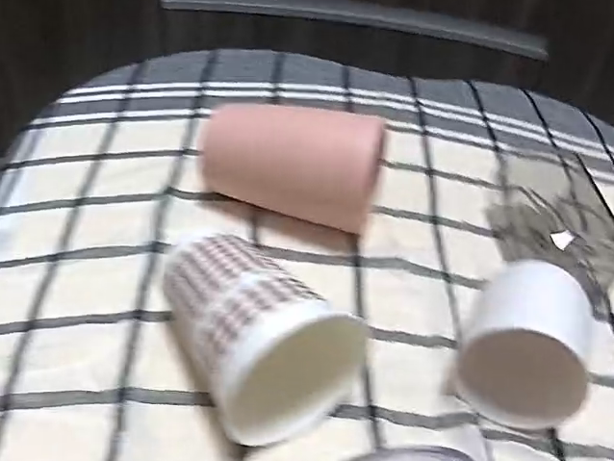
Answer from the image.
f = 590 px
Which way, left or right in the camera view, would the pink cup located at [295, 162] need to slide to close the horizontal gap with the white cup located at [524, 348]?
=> right
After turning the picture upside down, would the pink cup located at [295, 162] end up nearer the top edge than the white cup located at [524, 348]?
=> no
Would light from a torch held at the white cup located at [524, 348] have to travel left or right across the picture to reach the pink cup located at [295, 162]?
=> left
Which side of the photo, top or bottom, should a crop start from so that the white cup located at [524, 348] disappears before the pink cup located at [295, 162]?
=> bottom
